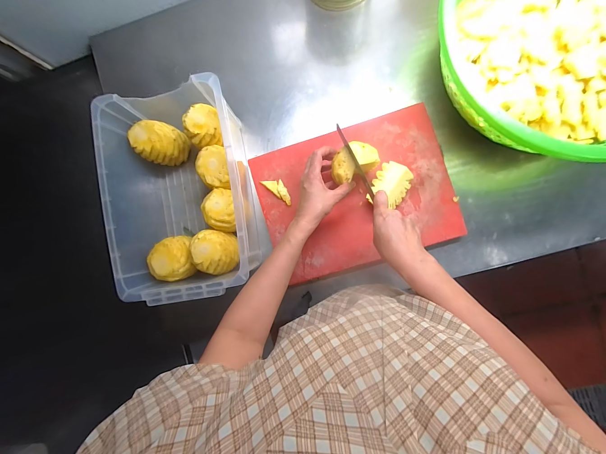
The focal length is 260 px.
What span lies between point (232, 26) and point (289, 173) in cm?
39.9

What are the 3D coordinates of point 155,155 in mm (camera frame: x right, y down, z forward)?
(-304, -147, 533)

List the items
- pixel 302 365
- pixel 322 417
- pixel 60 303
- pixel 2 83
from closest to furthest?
1. pixel 322 417
2. pixel 302 365
3. pixel 2 83
4. pixel 60 303

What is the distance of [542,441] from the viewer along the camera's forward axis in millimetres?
172

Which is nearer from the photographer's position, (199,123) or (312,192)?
(312,192)

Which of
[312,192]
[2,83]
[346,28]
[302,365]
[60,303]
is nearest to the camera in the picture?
[302,365]

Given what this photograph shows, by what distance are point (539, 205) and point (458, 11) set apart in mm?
417

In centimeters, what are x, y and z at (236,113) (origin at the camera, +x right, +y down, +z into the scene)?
(-15.5, -26.6, 60.5)

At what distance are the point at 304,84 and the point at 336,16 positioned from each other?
0.574 ft

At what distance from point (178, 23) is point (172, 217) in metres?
0.465

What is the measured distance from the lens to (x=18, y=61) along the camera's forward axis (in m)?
0.661

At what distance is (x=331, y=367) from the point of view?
0.224 m

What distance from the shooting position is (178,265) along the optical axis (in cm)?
50.1

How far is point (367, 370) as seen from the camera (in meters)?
0.224

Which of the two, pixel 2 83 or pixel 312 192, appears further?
pixel 2 83

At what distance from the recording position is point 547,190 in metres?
0.542

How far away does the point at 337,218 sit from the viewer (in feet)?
1.844

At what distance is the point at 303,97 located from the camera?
59.8 centimetres

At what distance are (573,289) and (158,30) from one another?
74.54 inches

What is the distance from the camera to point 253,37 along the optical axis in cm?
62.8

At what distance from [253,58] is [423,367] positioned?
0.702m

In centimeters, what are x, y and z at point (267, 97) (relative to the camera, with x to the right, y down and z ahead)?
(-8.4, -30.8, 61.2)

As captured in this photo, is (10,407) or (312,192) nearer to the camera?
(312,192)
